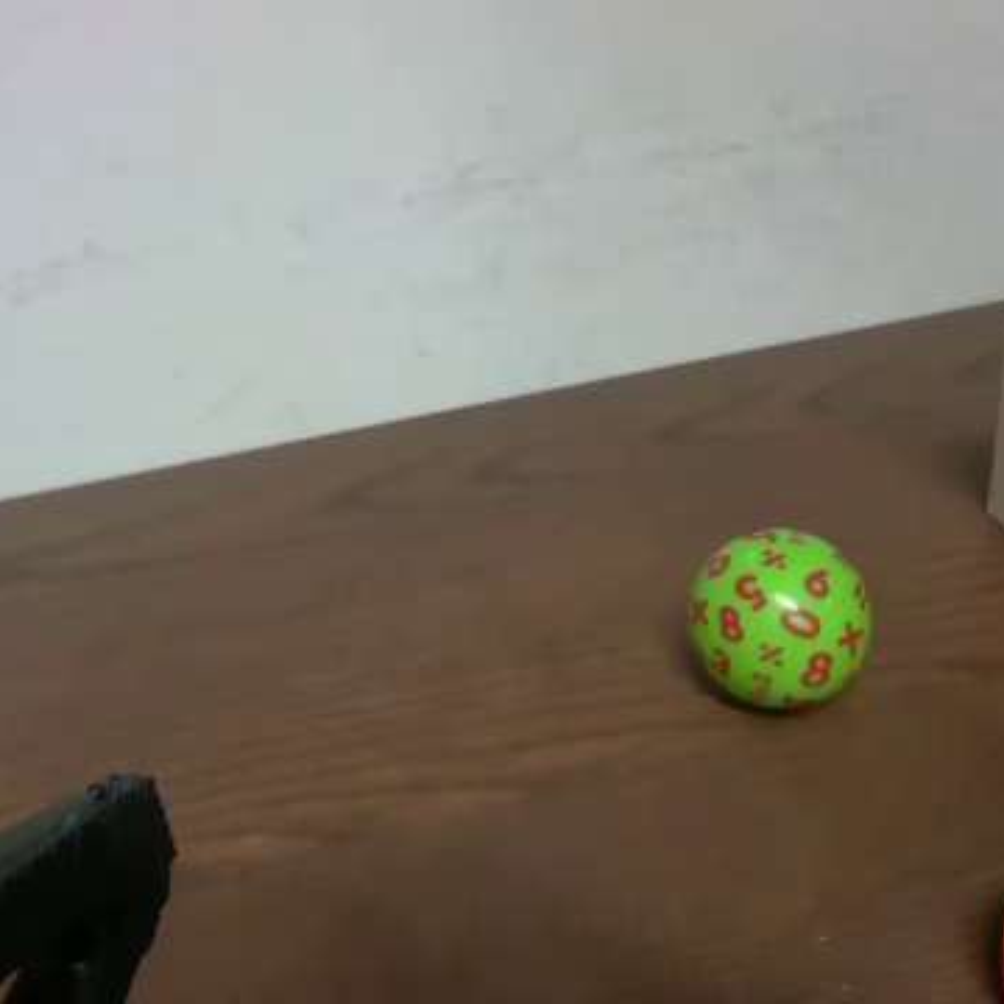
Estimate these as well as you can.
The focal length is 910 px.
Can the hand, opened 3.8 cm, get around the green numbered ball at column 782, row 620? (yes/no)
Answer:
no
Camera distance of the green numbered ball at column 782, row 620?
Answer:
about 31.0 cm
